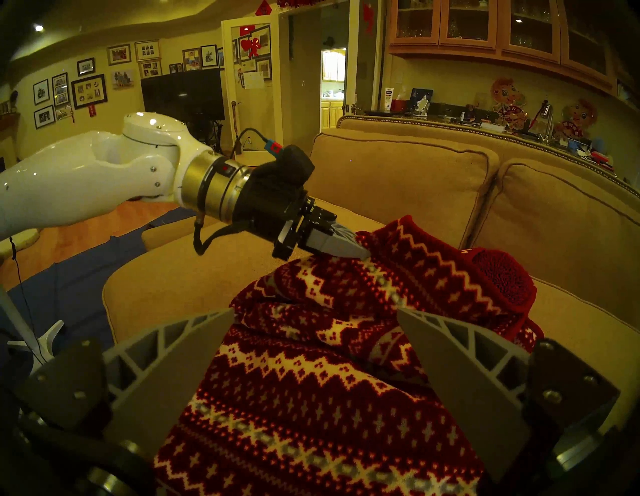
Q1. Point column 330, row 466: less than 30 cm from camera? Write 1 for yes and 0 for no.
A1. 1

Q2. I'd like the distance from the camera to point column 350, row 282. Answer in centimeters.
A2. Approx. 28.0 cm

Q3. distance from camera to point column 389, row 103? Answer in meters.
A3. Approx. 1.914 m

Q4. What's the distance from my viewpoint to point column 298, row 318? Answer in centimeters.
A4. Approx. 26.8 cm

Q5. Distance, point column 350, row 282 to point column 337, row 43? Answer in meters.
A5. Approx. 4.016 m

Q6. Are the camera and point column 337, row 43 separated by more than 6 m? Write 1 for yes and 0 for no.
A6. 0

